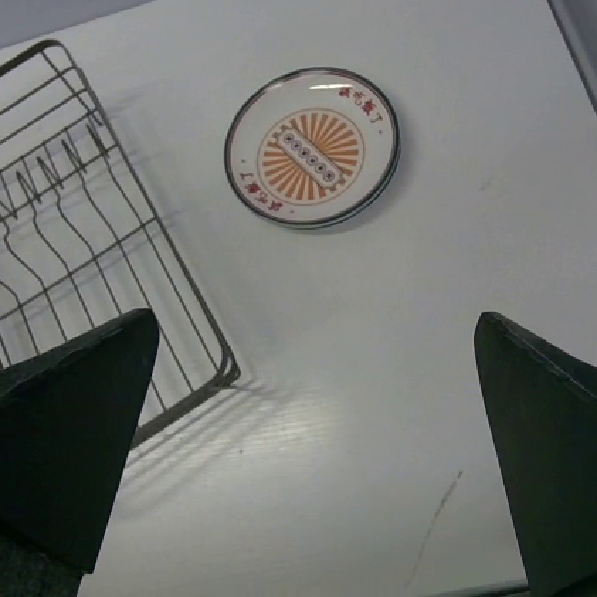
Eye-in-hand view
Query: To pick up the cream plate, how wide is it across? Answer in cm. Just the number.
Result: 17.9
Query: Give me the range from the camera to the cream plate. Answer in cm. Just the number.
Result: 57.0
